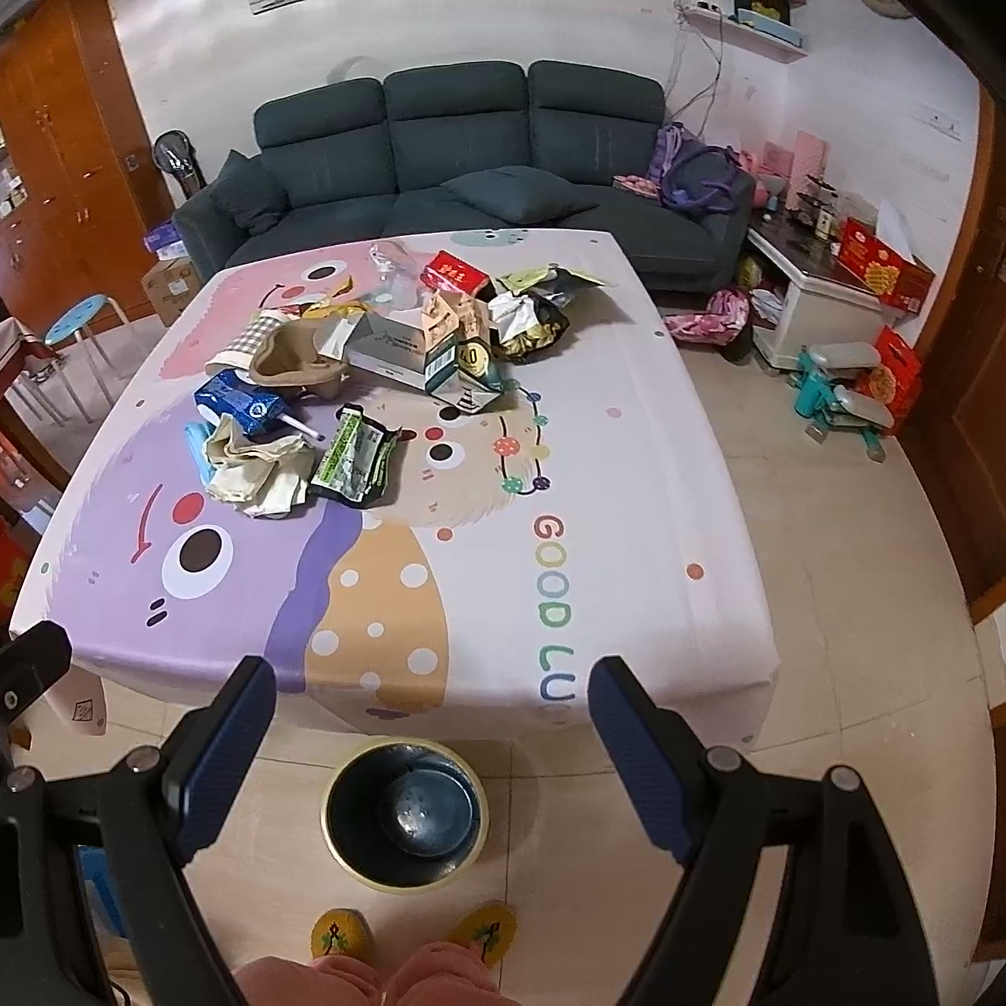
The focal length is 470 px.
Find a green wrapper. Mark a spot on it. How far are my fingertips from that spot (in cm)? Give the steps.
Where the fingertips would meet: pixel (436, 663), depth ≈ 12.9 cm
Green wrapper: pixel (354, 457), depth ≈ 34.7 cm
Ahead = object depth - fingertip depth = 34.7 - 12.9 = 21.8 cm
Right of the fingertips ≈ -6.0 cm
Down from the fingertips ≈ -9.3 cm
Total distance = sqrt(ahead^2 + right^2 + down^2) = sqrt(21.8^2 + (-6.0)^2 + (-9.3)^2) = 24.4 cm
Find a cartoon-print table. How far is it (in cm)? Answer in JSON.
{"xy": [624, 589], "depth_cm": 28.1}
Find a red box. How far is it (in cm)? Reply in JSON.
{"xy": [454, 273], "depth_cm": 44.3}
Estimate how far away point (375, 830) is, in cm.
71.9
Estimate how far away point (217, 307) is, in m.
0.58
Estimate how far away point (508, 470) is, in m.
0.34
